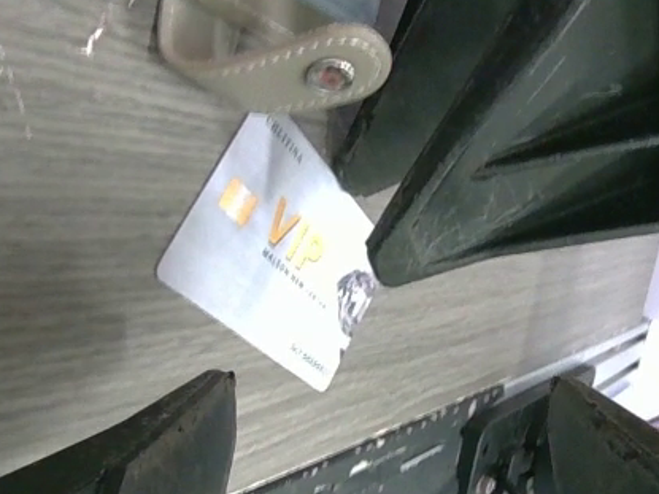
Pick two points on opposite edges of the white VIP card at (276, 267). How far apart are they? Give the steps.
Real size ≈ 5.3 cm
Opposite edges: (236, 331), (334, 177)
Size in pixels = √((334 - 236)² + (331 - 177)²) = 183 px
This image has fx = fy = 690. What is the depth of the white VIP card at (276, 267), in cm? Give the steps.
Depth = focal length × real size / size in pixels = 690 × 5.3 / 183 = 20.0 cm
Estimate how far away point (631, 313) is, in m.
0.605
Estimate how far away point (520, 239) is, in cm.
16.6
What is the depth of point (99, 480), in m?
0.087
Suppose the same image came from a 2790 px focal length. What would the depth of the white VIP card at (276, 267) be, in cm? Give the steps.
Depth = focal length × real size / size in pixels = 2790 × 5.3 / 183 = 80.8 cm
